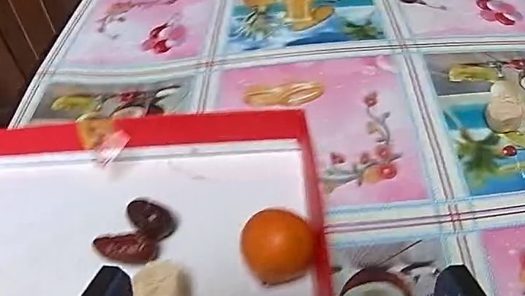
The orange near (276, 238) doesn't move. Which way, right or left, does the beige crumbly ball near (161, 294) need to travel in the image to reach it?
right
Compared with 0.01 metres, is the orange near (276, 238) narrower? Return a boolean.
false
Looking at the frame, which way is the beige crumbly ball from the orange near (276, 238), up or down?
down
